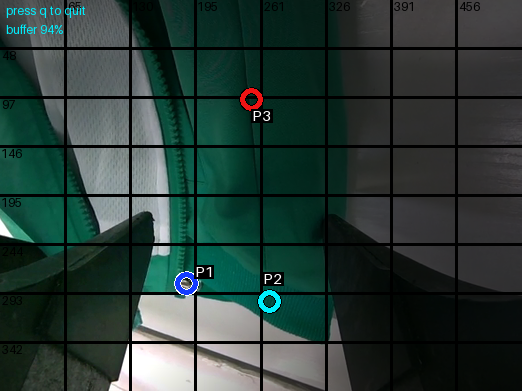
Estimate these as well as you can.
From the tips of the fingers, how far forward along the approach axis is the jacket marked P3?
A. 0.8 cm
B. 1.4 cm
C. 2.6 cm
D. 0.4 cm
C
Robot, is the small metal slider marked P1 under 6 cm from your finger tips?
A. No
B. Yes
A
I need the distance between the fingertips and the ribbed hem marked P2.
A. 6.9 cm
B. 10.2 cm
A
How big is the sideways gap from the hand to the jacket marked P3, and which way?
right 0.6 cm
